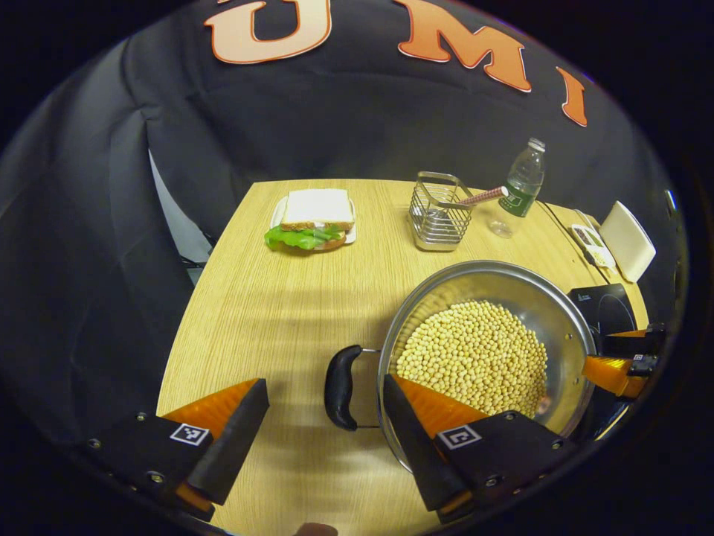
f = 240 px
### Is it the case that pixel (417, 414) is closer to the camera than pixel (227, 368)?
Yes

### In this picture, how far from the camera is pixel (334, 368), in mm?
175 mm

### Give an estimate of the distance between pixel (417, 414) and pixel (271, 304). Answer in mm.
243 mm

